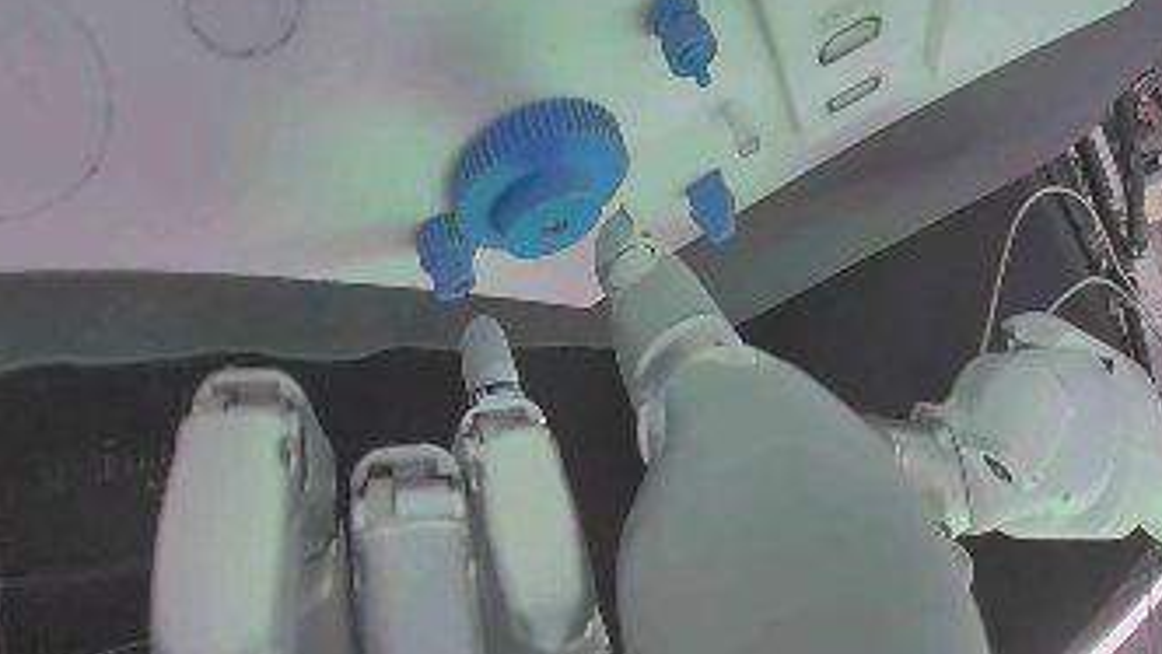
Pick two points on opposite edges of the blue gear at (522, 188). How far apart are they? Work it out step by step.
True size ~ 5.8 cm
Edges: (461, 219), (620, 140)
Size in the image = sqrt((620 - 461)**2 + (219 - 140)**2) = 178 px
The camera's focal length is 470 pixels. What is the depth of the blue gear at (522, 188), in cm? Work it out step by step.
Depth = focal length * true size / size in the image = 470 * 5.8 / 178 = 15.3 cm
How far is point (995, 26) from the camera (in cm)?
14.8
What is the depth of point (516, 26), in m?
0.103
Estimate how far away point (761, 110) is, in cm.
17.9
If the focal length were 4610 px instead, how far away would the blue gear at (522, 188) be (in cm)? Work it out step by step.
Depth = focal length * true size / size in the image = 4610 * 5.8 / 178 = 150.2 cm
